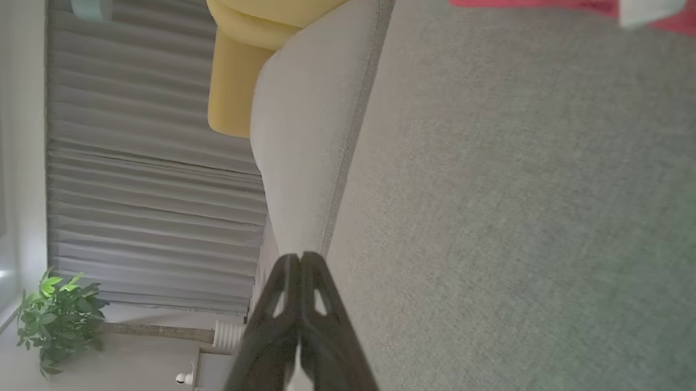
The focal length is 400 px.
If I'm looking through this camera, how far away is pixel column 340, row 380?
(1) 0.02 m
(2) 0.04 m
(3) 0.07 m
(3) 0.07 m
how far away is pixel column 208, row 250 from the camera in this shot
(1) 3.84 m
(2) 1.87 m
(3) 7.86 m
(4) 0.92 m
(1) 3.84 m
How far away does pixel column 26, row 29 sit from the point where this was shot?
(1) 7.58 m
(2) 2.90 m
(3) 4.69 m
(2) 2.90 m
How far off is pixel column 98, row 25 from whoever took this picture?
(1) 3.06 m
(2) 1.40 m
(1) 3.06 m
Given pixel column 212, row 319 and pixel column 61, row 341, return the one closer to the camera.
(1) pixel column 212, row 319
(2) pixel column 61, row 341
(2) pixel column 61, row 341
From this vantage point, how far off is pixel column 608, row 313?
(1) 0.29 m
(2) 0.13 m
(2) 0.13 m
